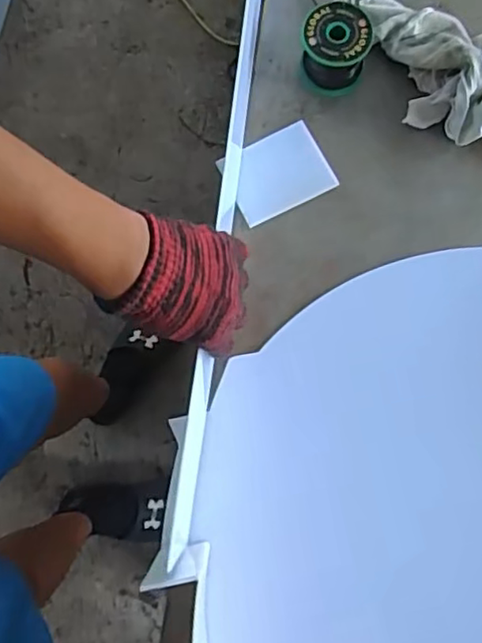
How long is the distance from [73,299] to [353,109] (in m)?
0.922

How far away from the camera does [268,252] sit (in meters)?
0.619

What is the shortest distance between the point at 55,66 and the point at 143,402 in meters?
0.820

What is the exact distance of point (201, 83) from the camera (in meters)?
1.429

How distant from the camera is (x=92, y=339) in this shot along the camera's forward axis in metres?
1.390

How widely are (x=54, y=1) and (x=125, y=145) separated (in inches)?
17.67

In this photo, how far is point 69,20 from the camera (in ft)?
4.940

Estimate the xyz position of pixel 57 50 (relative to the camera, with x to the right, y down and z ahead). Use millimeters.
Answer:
(-447, -660, 1465)

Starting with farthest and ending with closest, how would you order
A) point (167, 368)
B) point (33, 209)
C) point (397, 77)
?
point (167, 368) > point (397, 77) > point (33, 209)

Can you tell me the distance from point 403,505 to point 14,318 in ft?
3.242

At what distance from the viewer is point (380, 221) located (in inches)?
24.03

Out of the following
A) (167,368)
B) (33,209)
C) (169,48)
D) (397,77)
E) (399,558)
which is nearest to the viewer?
(33,209)

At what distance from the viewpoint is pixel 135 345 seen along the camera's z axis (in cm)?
131.6

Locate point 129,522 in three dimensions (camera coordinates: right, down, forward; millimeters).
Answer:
(-211, 374, 1275)

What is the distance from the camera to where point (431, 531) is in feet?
2.334

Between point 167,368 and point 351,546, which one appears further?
point 167,368

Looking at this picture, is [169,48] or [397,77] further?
[169,48]

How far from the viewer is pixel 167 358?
1312 mm

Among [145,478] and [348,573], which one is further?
[145,478]

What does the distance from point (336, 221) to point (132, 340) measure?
30.69 inches

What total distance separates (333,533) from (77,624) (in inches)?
31.14

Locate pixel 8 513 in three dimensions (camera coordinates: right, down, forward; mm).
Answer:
(-474, 383, 1378)

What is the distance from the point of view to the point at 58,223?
1.283 ft
